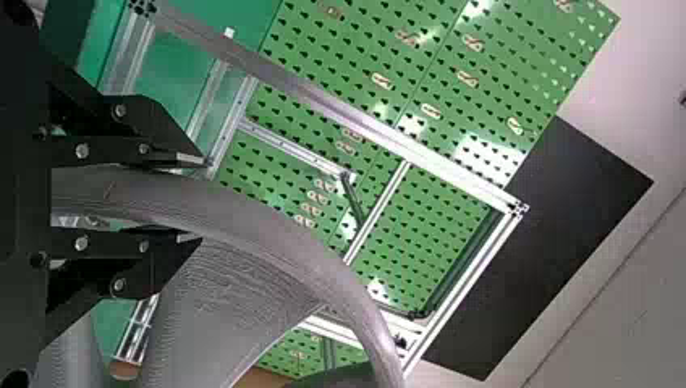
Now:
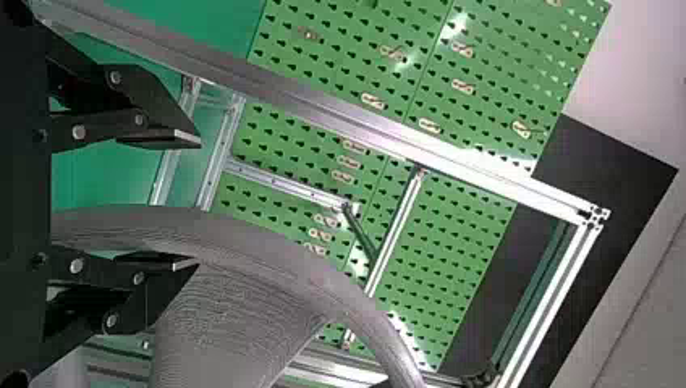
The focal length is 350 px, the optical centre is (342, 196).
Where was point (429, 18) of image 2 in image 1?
[445, 9]
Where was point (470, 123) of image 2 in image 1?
[468, 114]
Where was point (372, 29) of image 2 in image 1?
[391, 13]
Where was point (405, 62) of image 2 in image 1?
[417, 48]
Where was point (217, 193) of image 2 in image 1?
[229, 148]
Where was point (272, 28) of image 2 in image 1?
[297, 1]
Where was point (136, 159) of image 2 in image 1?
[176, 113]
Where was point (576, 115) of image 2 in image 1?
[571, 118]
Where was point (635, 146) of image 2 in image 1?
[619, 155]
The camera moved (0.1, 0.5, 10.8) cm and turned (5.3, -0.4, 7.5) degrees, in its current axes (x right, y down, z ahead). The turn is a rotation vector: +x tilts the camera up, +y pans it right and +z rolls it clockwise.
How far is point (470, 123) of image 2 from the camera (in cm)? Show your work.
Match in image 1: (468, 114)
Lens distortion: small
With the camera's turn undone = (468, 114) rotated by (-5.3, 0.4, -7.5) degrees = (459, 132)
Parallax in x = 459 - 470 = -11 px
Pixels from centre = 459 - 342 = 117 px
Depth = (focal length · move right - pixels from centre · move ahead) / parallax = (350 · 0.1 - 117 · 10.8) / (-11) = (35 - 1263.6) / (-11) = -1228.6 / (-11) = 111.7 cm
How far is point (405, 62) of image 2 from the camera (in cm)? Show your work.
Match in image 1: (417, 48)
Lens distortion: small
With the camera's turn undone = (417, 48) rotated by (-5.3, 0.4, -7.5) degrees = (400, 76)
Parallax in y = 76 - 62 = 14 px
Pixels from centre = 76 - 196 = -120 px
Depth = (focal length · move down - pixels from centre · move ahead) / parallax = (350 · 0.5 - (-120) · 10.8) / 14 = (175 - (-1296)) / 14 = 1471 / 14 = 105.1 cm
